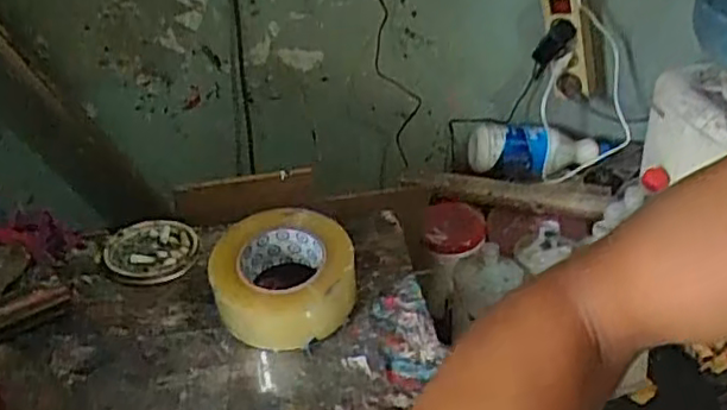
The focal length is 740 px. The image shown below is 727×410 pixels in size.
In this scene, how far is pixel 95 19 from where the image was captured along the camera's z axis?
3.321ft

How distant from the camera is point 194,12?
0.992m

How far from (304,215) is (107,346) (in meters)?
0.219

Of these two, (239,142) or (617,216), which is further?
(239,142)

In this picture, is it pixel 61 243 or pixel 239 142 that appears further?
pixel 239 142

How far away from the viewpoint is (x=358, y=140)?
1.226 metres

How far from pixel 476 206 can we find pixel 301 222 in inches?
15.70

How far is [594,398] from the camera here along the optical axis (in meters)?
0.400

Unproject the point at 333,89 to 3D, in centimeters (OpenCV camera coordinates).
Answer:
(-4.6, -17.6, 112.5)

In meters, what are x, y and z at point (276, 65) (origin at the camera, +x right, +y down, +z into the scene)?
(-0.126, -0.200, 1.060)

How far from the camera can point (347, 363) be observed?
64.4 centimetres

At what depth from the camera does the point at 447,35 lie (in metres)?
1.092

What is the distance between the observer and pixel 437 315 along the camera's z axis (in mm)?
1104

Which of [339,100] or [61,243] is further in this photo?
[339,100]

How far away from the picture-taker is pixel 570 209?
3.425 feet

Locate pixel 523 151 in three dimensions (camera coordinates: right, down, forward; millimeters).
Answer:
(240, -80, 1112)

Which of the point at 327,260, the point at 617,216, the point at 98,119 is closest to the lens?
the point at 327,260

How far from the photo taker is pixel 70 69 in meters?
1.011

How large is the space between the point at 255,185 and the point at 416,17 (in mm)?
353

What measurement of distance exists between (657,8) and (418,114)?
37.9 centimetres

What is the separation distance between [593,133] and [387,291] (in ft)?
1.849

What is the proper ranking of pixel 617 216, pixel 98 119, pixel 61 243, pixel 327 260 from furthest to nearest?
pixel 98 119
pixel 617 216
pixel 61 243
pixel 327 260

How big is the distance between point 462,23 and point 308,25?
23.5 cm
